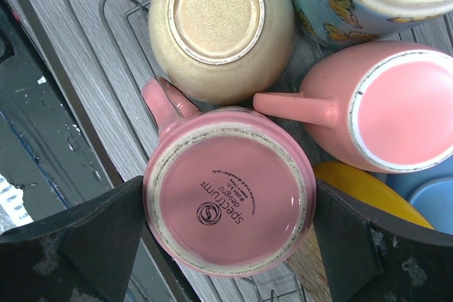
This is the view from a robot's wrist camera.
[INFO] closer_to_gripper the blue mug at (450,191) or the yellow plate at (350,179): yellow plate
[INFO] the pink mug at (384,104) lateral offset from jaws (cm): 7 to the right
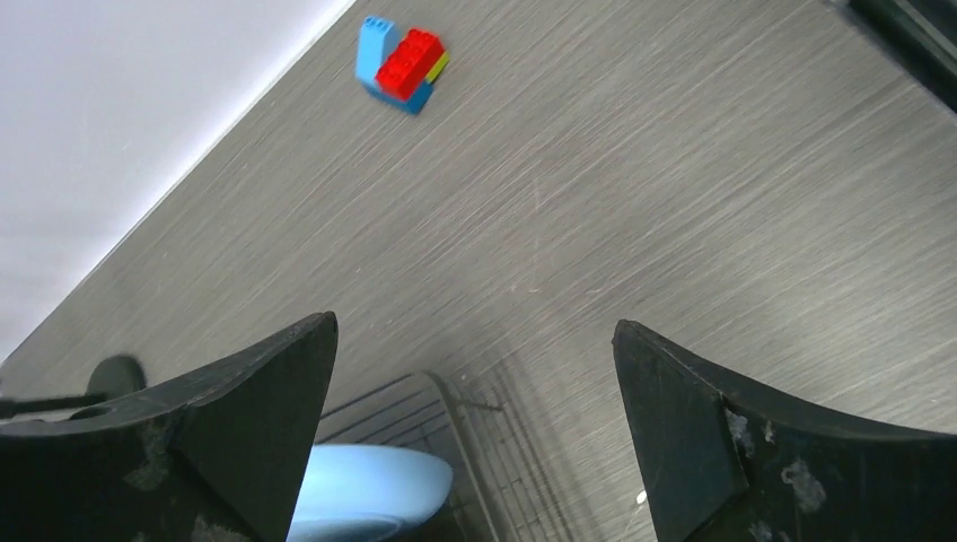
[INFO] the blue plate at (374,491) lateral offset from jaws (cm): 6 to the left
